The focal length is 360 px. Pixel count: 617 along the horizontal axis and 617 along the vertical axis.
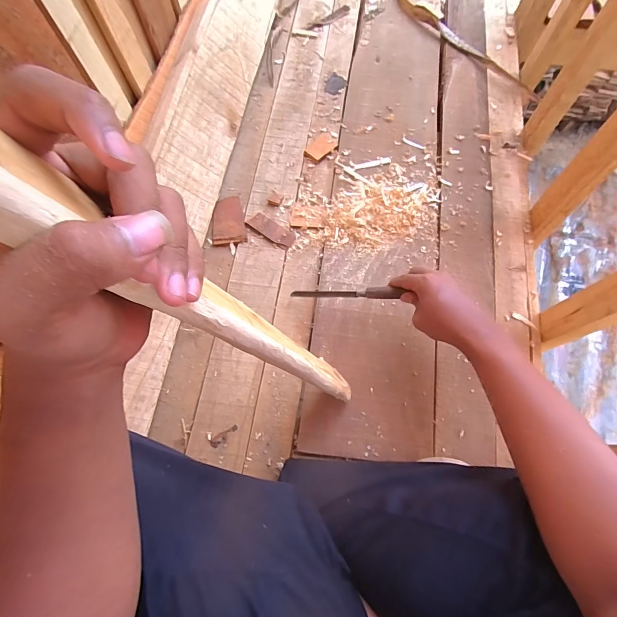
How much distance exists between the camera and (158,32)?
2.188ft

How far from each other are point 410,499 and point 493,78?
2.778 feet

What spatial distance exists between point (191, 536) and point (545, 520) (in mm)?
300

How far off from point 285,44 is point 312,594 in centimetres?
100.2

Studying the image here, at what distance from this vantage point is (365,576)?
14.09 inches

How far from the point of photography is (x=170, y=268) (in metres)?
0.16

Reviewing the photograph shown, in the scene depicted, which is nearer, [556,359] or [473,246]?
[473,246]

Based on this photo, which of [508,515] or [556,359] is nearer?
[508,515]

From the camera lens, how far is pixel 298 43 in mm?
820

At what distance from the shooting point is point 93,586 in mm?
211

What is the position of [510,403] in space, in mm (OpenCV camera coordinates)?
(198, 93, 348)

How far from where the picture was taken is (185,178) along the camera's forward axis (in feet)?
2.03

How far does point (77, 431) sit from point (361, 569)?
1.045ft

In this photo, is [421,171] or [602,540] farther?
[421,171]

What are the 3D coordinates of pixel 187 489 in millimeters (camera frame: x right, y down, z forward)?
(-109, 164, 321)

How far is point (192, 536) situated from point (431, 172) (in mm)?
683

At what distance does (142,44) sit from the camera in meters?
0.62

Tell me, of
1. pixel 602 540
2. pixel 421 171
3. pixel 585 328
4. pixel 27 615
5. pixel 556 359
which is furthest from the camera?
pixel 556 359

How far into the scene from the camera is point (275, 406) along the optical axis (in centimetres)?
53.9

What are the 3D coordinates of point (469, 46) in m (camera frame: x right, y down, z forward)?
(0.363, -0.590, 0.801)

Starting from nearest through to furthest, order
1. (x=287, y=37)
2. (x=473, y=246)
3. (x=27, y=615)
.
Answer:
(x=27, y=615)
(x=473, y=246)
(x=287, y=37)

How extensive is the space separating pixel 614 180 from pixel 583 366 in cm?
60.4

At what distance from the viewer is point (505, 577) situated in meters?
0.30
